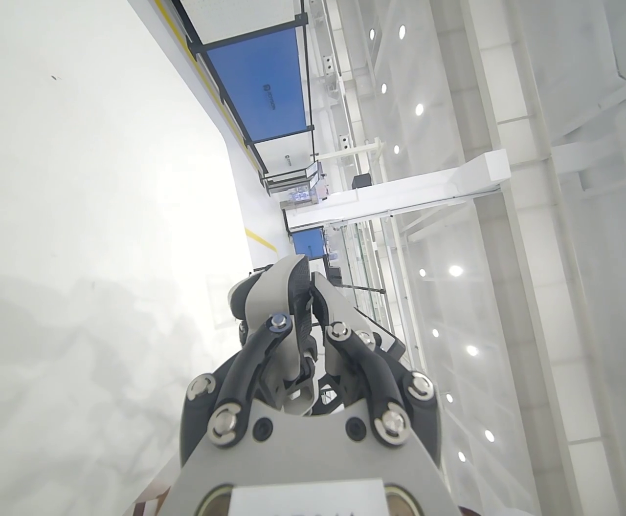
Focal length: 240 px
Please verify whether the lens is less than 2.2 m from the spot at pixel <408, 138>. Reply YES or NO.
NO
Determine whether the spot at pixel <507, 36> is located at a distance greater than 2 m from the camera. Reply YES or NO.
YES
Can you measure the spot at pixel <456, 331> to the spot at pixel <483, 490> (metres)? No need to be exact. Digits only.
2.7
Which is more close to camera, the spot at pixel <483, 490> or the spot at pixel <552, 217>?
spot at pixel <552, 217>
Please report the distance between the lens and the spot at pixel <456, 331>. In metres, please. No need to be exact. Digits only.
3.9
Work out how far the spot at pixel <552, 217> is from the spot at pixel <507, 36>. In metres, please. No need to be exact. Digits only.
2.2
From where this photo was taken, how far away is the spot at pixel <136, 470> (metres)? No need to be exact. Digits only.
0.2
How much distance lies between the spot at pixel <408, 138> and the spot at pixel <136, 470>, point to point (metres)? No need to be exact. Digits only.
5.3
